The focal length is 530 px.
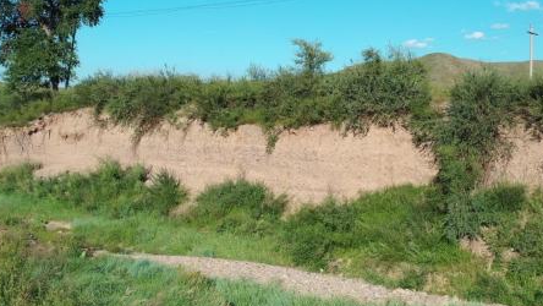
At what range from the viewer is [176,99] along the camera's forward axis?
17.7m

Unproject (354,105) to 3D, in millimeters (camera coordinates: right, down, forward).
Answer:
(2101, -1196, 13376)

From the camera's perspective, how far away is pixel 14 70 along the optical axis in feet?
88.1

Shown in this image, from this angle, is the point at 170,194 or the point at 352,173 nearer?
the point at 352,173

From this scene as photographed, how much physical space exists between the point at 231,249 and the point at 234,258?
1.78 ft

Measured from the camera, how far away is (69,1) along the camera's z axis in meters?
30.0

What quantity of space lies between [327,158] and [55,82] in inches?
779

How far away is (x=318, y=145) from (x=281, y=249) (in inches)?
128

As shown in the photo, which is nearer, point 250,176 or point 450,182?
point 450,182

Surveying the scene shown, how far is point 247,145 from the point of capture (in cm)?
1544

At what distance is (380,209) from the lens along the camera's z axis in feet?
38.8

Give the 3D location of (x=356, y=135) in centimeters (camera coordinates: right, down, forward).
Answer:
(217, -45, 1343)

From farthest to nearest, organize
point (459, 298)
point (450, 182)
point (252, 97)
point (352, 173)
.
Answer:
point (252, 97)
point (352, 173)
point (450, 182)
point (459, 298)

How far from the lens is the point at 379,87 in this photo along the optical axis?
13137 millimetres

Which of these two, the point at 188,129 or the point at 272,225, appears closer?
the point at 272,225

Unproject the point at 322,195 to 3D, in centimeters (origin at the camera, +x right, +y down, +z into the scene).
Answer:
(129, 106, 1341)

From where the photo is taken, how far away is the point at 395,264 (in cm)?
1016

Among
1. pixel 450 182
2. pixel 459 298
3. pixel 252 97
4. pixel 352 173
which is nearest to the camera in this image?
pixel 459 298

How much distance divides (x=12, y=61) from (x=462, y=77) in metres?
23.4

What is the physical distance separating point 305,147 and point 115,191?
261 inches

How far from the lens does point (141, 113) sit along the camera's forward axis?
60.7ft

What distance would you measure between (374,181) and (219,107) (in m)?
5.87

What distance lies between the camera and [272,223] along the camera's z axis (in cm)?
1332
